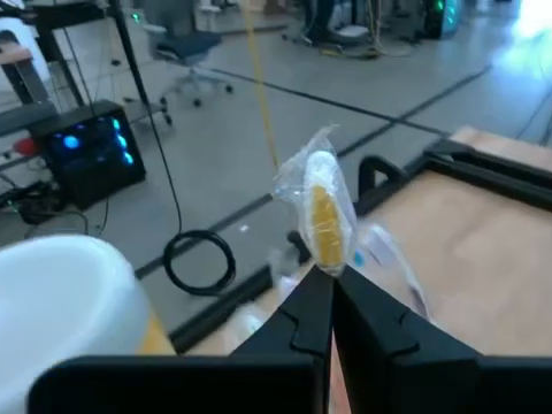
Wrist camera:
The distance from the camera to the point at (378,388) is 6 cm.
From the viewpoint of this photo, the point at (516,166) is 54 cm away.
From where the picture was taken, the point at (477,31) is about 430 cm away.
Out of the point at (202,248) and the point at (378,91), the one further from the camera is the point at (378,91).
Relative to the camera, the point at (84,94) sits at a depth of 295 cm.
